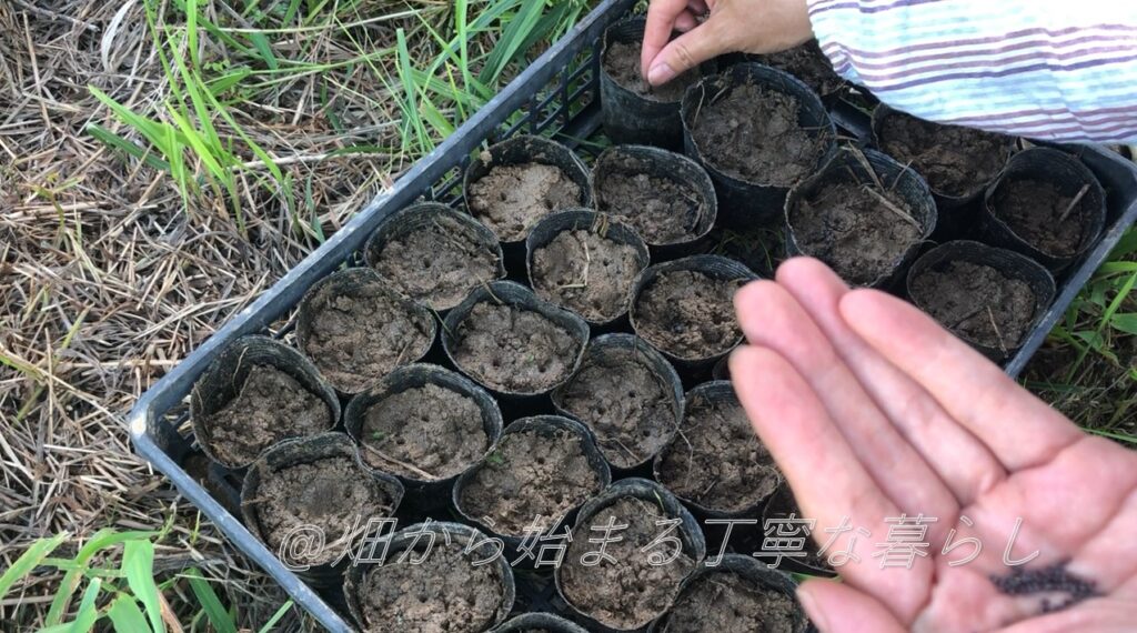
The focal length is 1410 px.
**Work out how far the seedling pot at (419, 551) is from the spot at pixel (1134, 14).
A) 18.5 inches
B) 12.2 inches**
A

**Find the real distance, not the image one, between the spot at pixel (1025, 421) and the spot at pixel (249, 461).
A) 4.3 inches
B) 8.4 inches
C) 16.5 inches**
C

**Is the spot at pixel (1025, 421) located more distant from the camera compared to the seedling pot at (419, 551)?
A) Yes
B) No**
B

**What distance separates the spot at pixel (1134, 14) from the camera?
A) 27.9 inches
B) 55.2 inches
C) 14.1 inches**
A

